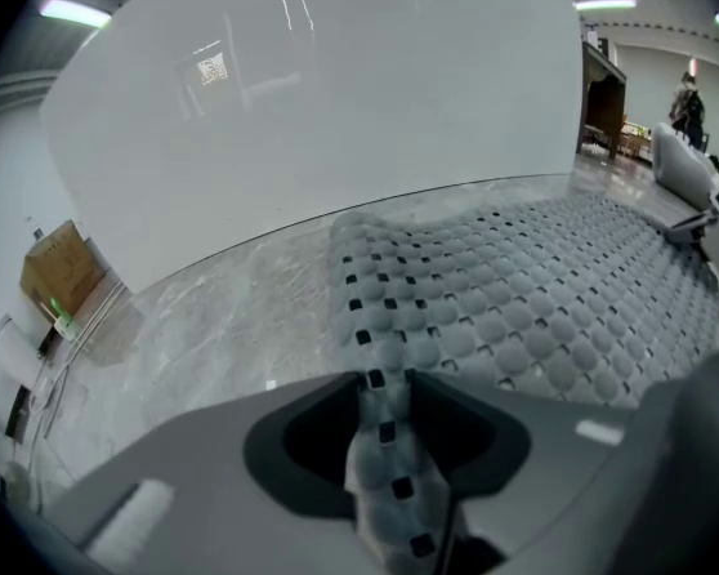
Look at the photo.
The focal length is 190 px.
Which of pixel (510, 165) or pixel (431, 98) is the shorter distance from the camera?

Pixel (431, 98).

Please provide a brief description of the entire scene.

A gripper is holding the edge of a grey, bumpy mat with small holes, which is spread out in front of a large, glossy white panel. A brown box and some cables are on the left, while a person in dark clothing is visible in the background on the right. Bright lights can be seen overhead.

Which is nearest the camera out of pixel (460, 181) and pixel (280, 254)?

Pixel (280, 254).

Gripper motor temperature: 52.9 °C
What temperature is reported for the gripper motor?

The gripper motor temperature is reported as 52.9 °C.

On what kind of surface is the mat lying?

A grey, marble-patterned surface

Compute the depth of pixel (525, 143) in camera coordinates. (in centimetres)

28.2 centimetres.

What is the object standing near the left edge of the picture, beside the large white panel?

A brown cardboard box

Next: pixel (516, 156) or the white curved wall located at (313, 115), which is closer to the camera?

The white curved wall located at (313, 115).

